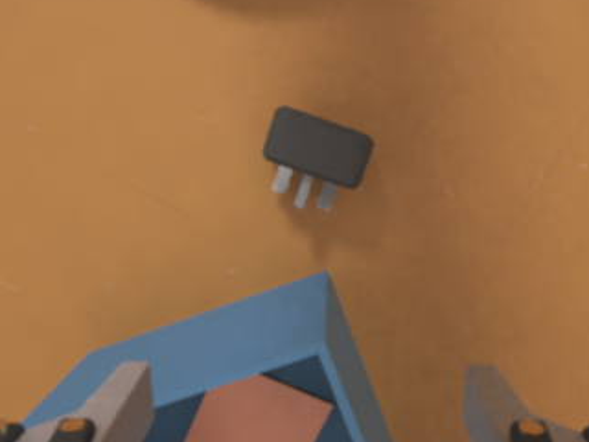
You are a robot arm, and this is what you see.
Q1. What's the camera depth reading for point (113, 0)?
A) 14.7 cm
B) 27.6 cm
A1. B

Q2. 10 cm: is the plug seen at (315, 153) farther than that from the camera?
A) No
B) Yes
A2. B

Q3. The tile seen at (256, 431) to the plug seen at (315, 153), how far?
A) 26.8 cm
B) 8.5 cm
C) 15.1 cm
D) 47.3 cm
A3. C

